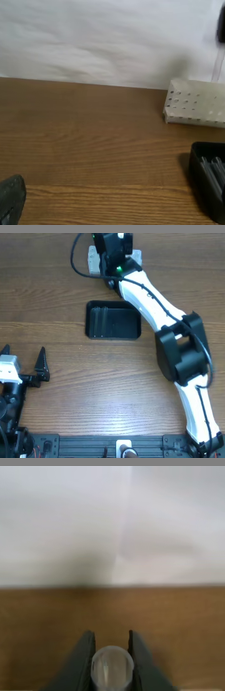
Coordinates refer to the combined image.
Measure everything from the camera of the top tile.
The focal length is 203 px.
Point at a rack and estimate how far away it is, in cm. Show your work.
Location: (209, 107)
Opposite edges: (207, 125), (207, 81)
Apparent size = 125 − 81 = 44 px
Real size ≈ 10.7 cm
Distance from the camera = focal length × real size / apparent size = 203 × 10.7 / 44 = 49.4 cm
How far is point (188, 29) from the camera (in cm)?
56.9
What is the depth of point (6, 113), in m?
0.440
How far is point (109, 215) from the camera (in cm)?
26.5
